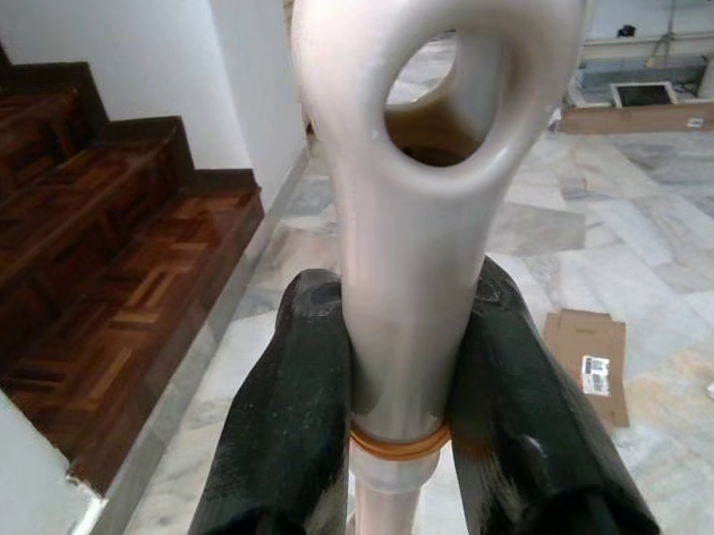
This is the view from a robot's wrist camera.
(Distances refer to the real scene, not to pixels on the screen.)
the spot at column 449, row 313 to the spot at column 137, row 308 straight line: 107.1 centimeters.
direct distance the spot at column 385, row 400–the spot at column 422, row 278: 2.9 centimeters.
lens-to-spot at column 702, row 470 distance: 82.7 centimeters.
